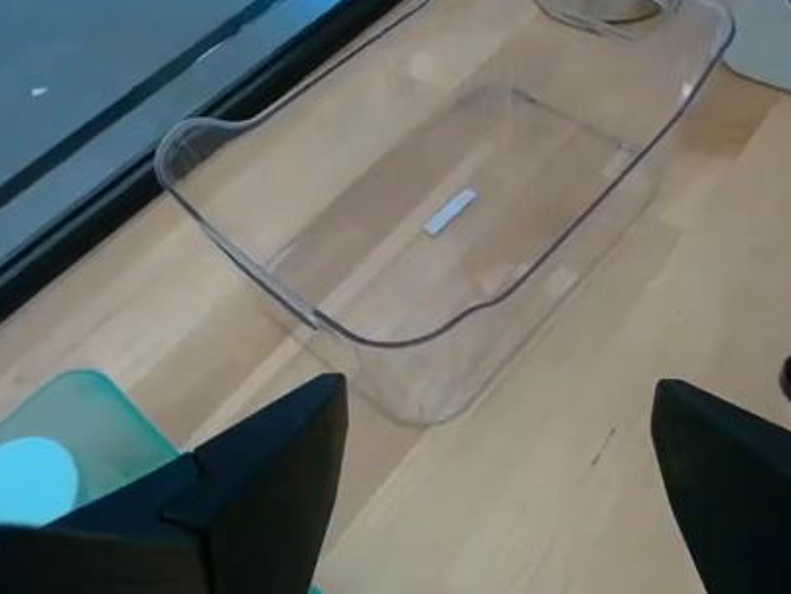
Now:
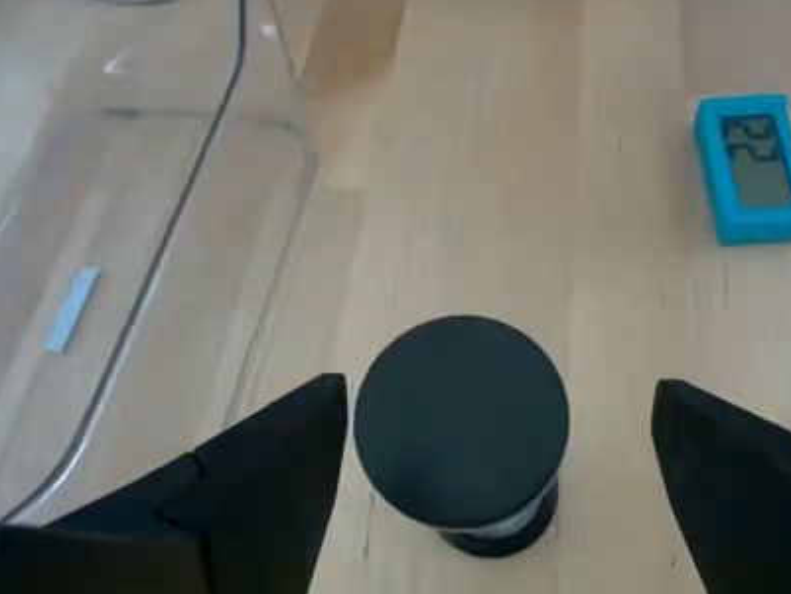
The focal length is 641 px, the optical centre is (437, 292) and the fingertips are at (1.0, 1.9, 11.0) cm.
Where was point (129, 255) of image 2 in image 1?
[497, 193]
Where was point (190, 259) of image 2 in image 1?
[536, 213]
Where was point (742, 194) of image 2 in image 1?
out of view
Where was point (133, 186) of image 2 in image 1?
[516, 149]
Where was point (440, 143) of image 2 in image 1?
[755, 224]
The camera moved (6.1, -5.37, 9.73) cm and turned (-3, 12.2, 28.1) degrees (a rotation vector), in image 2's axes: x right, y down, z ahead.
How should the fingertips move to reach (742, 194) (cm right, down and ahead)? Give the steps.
Match in image 1: out of view, so can't triangulate
Estimated depth ≈ 25.0 cm
Right of the camera = (x - centre x) · depth / focal length = (742 - 437) · 25.0 / 641 = 11.9 cm
Down from the camera = (y - centre y) · depth / focal length = (194 - 292) · 25.0 / 641 = -3.8 cm
Offset = (right, down, depth) - fingertips = (11.9, -3.8, 25.0) - (1.0, 1.9, 11.0) = (10.9, -5.7, 14.0) cm
Between the fingers? no
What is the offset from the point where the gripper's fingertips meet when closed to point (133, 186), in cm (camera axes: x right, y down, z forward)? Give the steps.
Match in image 1: (516, 149)
Lens distortion: small
Corrected for the turn = (516, 149) rotated by (3, -12.2, -28.1) degrees = (298, 126)
Disparity in x = 298 - 133 = 165 px
Pixels from centre = 298 - 437 = -139 px
Depth = (focal length · move right - pixels from centre · move ahead) / disparity = (641 · 6.1 - (-139) · 9.73) / 165 = (3910.1 - (-1352.47)) / 165 = 5262.57 / 165 = 31.9 cm
Right of the camera ≈ -15.3 cm
Down from the camera ≈ -5.3 cm
Offset = (right, down, depth) - fingertips = (-15.3, -5.3, 31.9) - (1.0, 1.9, 11.0) = (-16.3, -7.2, 20.9) cm
Between the fingers? no
